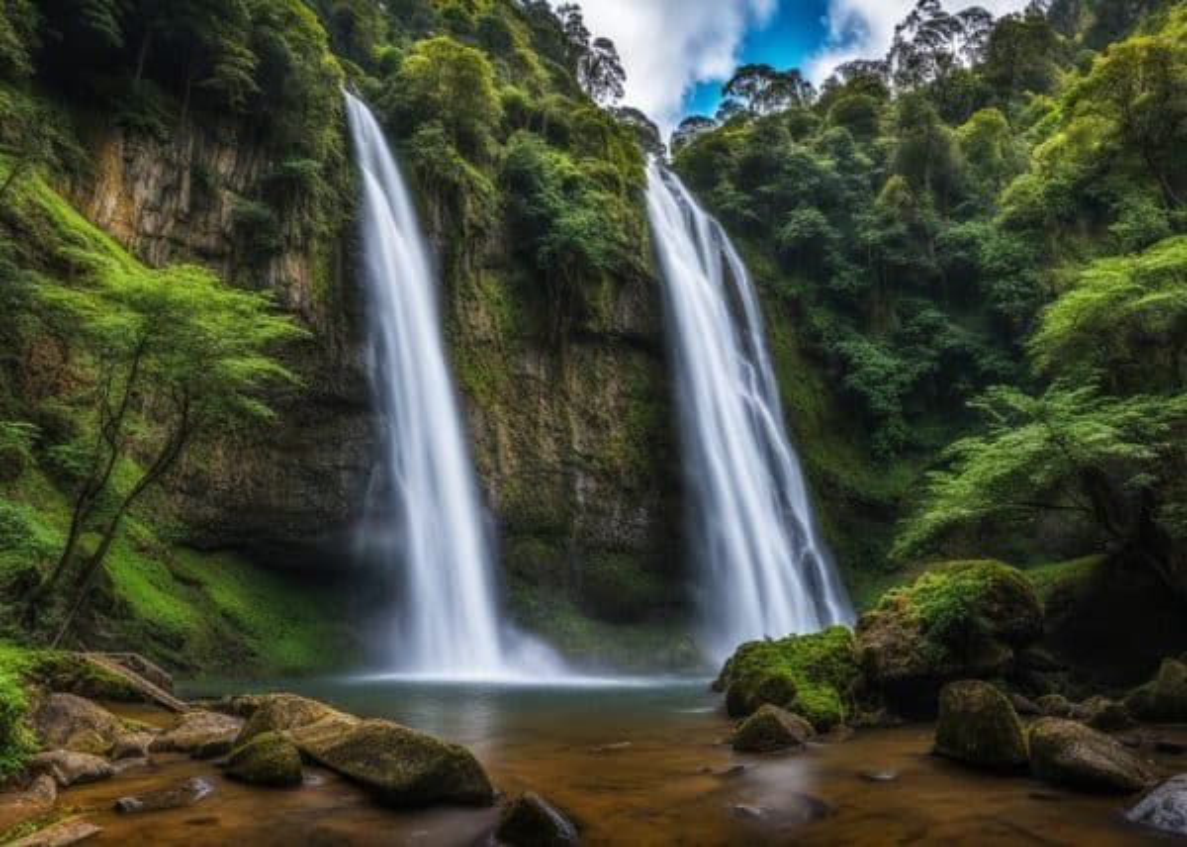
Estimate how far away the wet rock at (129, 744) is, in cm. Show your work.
Edges: (111, 747), (153, 744)
Actual span ≈ 35.1 cm
Span in pixels = √((153 − 111)² + (747 − 744)²) = 42 px
Focal length ≈ 810 px
Distance = focal length × actual span / span in pixels = 810 × 35.1 / 42 = 676.9 cm
